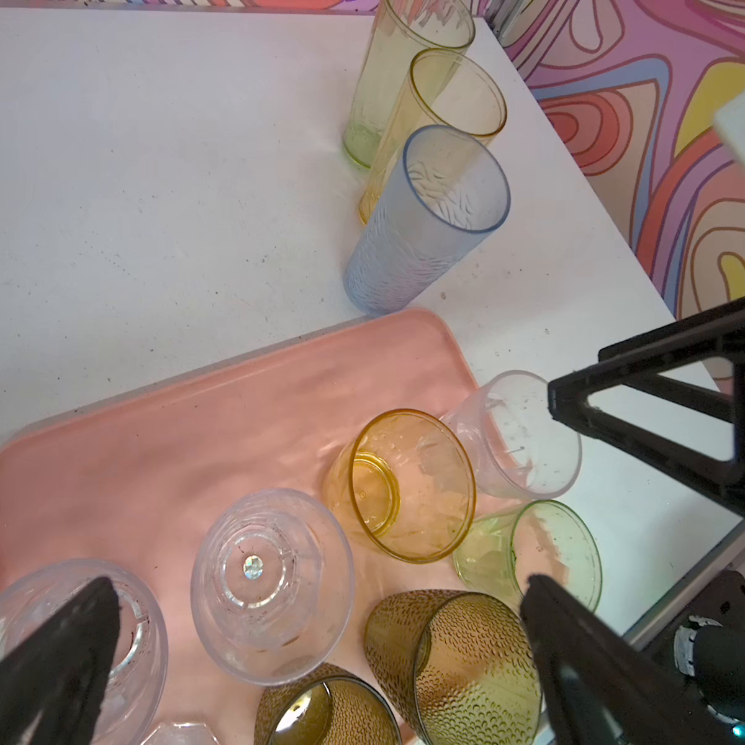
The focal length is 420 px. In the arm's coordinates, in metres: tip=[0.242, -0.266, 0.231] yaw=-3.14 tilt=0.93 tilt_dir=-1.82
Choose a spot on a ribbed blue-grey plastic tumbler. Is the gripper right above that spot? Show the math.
Ribbed blue-grey plastic tumbler: at (447, 195)
Going straight down, the gripper lands at: (219, 577)
Offset right in the image ≈ 0.143 m
Offset up in the image ≈ 0.259 m
Image right, in the arm's axes = (cos(yaw), sin(yaw)) = (cos(-3.14), sin(-3.14)) = (-1.000, -0.002)
Image up, in the arm's axes = (-sin(yaw), cos(yaw)) = (0.002, -1.000)
Move = offset right · image right + offset up · image up = 0.143 · (-1.000, -0.002) + 0.259 · (0.002, -1.000) = (-0.142, -0.259) m
Goal = tip + move = (0.242, -0.266) + (-0.142, -0.259) = (0.100, -0.525) m
Distance to move = √((-0.142)² + (-0.259)²) = 0.295 m
Lined up (within 0.02 m)? 0.295 ≥ 0.02, so no
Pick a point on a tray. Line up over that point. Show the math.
Tray: at (115, 485)
Going straight down, the gripper lands at: (219, 577)
Offset right in the image ≈ -0.073 m
Offset up in the image ≈ 0.052 m
Image right, in the arm's axes = (cos(yaw), sin(yaw)) = (cos(-3.14), sin(-3.14)) = (-1.000, -0.002)
Image up, in the arm's axes = (-sin(yaw), cos(yaw)) = (0.002, -1.000)
Move = offset right · image right + offset up · image up = -0.073 · (-1.000, -0.002) + 0.052 · (0.002, -1.000) = (0.073, -0.052) m
Goal = tip + move = (0.242, -0.266) + (0.073, -0.052) = (0.315, -0.318) m
Distance to move = √(0.073² + (-0.052)²) = 0.090 m
Lined up already (within 0.02 m)? 0.090 ≥ 0.02, so no
